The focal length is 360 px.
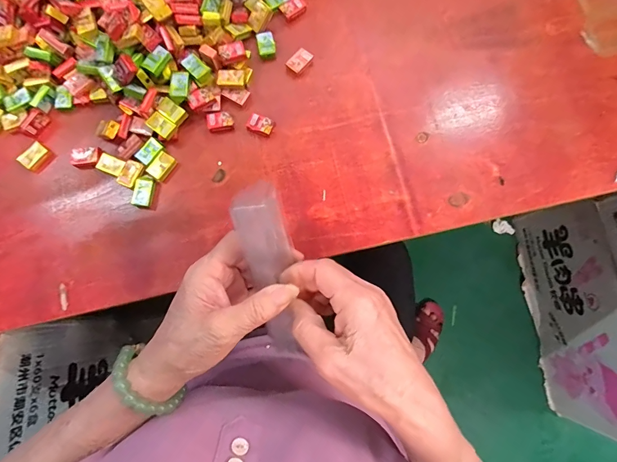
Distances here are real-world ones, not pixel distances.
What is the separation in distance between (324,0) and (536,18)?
22.3 centimetres

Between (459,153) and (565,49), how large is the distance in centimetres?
16.1

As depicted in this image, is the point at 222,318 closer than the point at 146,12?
Yes

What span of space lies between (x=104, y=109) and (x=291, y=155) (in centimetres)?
19.6

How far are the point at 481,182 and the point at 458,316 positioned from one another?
74.2cm

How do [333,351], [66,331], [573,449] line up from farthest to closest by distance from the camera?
[573,449] → [66,331] → [333,351]

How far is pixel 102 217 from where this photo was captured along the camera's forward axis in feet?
1.109

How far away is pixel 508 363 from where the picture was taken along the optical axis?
37.78 inches

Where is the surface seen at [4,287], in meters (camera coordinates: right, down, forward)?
(-0.282, 0.052, 0.331)

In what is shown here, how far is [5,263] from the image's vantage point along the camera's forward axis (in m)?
0.337

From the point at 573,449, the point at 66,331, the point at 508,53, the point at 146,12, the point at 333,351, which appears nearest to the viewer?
the point at 333,351

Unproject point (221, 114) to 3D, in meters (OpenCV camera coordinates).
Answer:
(-0.086, -0.115, 0.351)

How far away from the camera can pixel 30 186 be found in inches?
13.80

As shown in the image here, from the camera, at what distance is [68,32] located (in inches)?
13.86

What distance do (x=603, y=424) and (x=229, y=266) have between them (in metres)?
0.942

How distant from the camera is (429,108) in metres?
0.360

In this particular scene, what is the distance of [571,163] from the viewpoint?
0.349 m

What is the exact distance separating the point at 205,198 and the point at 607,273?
2.607ft

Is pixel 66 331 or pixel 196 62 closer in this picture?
pixel 196 62

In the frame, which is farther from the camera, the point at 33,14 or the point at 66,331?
the point at 66,331

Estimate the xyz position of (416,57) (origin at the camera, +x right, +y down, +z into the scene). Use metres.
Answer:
(0.113, -0.182, 0.372)

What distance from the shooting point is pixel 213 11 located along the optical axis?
34.8 centimetres

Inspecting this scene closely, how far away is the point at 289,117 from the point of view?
361 millimetres
